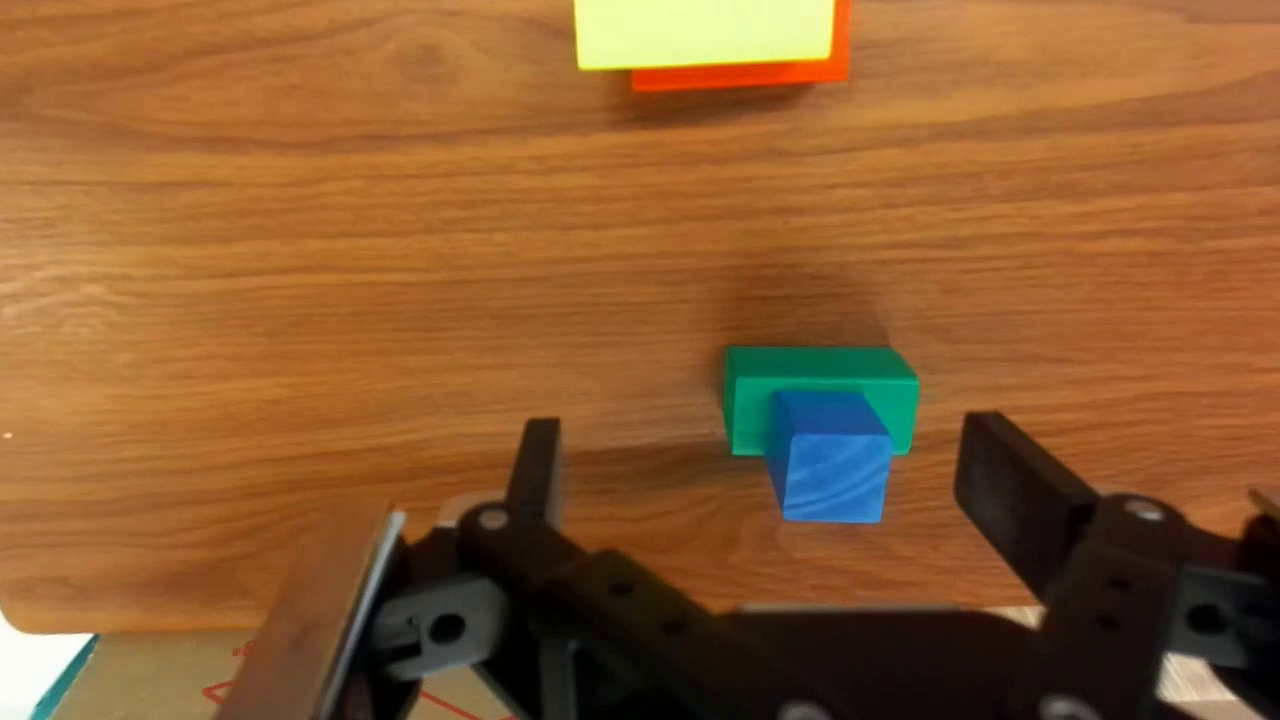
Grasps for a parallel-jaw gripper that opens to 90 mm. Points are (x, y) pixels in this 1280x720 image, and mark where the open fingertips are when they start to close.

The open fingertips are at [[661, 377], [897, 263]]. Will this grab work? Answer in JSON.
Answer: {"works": false, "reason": "misses"}

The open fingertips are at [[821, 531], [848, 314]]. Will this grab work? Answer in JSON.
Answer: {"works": true}

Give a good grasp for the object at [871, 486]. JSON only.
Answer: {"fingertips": [[814, 524], [838, 323]]}

